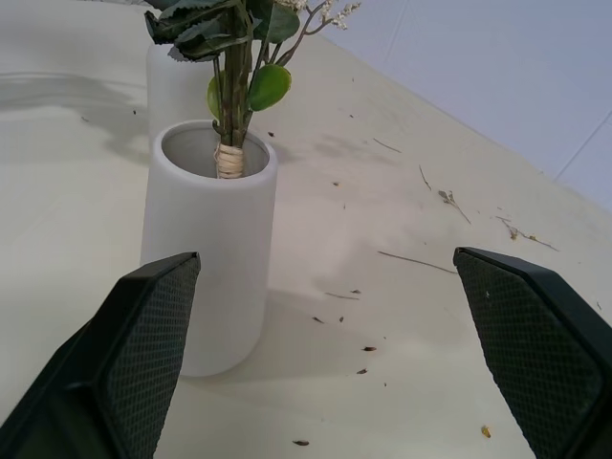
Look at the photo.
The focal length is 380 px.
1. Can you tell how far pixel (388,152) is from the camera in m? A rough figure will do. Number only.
0.51
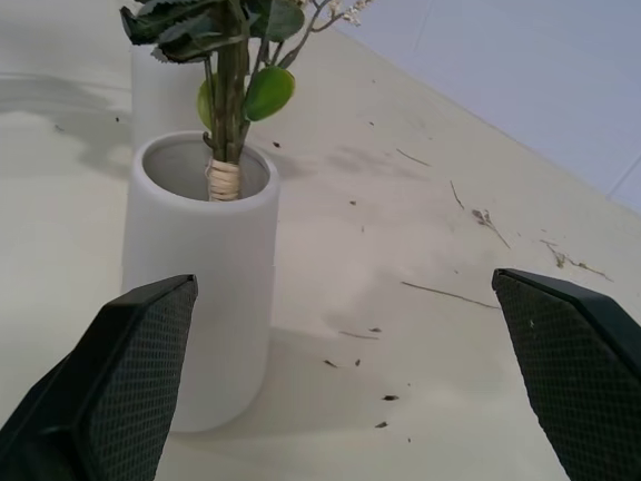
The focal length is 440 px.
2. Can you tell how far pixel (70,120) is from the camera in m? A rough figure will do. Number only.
0.42
